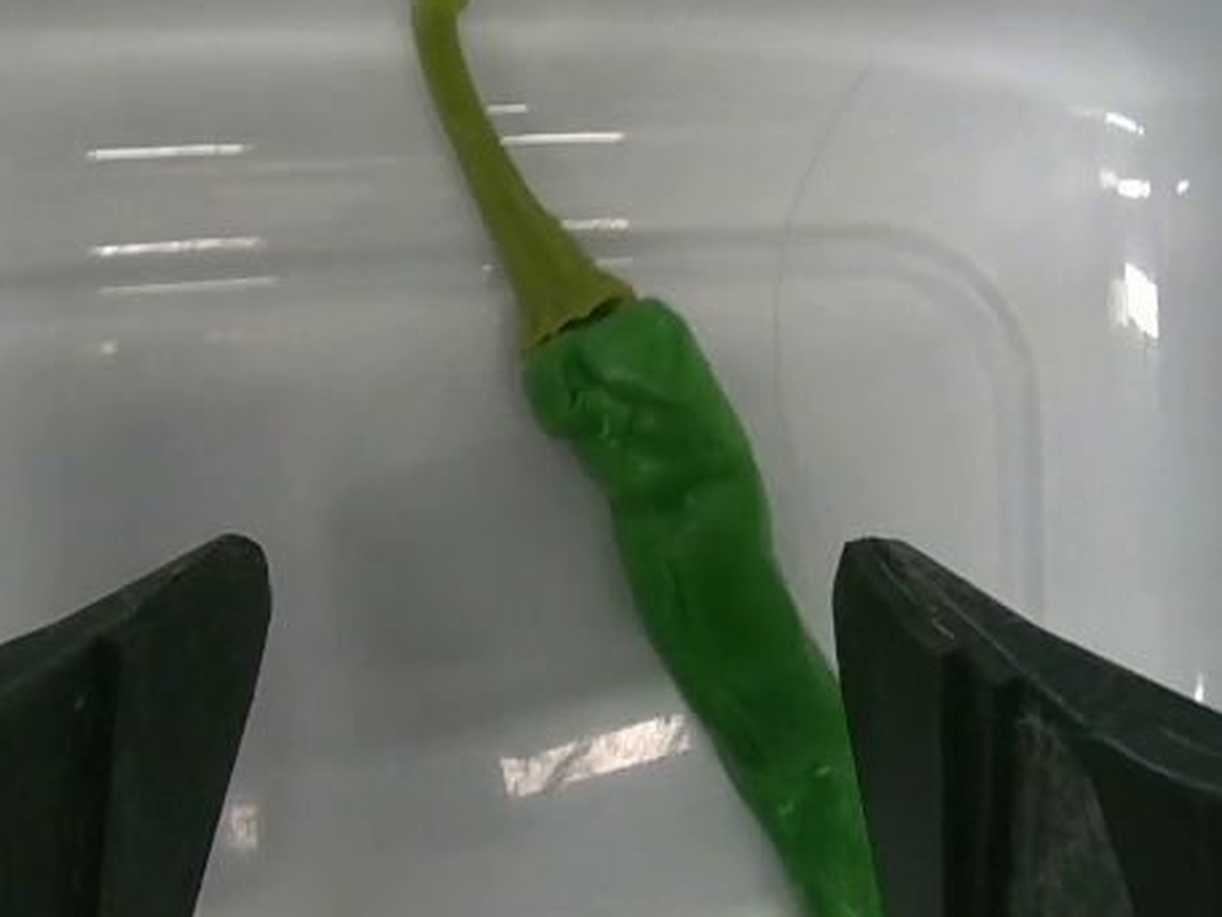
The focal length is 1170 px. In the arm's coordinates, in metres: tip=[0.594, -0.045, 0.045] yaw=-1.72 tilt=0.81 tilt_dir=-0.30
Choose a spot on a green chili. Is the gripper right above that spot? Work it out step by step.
Green chili: at (682, 497)
Going straight down, the gripper lands at: (529, 531)
Offset right in the image ≈ 0.018 m
Offset up in the image ≈ 0.007 m
Image right, in the arm's axes = (cos(yaw), sin(yaw)) = (cos(-1.72), sin(-1.72)) = (-0.149, -0.989)
Image up, in the arm's axes = (-sin(yaw), cos(yaw)) = (0.989, -0.149)
Move = offset right · image right + offset up · image up = 0.018 · (-0.149, -0.989) + 0.007 · (0.989, -0.149) = (0.004, -0.019) m
Goal = tip + move = (0.594, -0.045) + (0.004, -0.019) = (0.598, -0.064) m
Length of the move = √(0.004² + (-0.019)²) = 0.019 m
Lined up (within 0.02 m)? 0.019 < 0.02, so yes
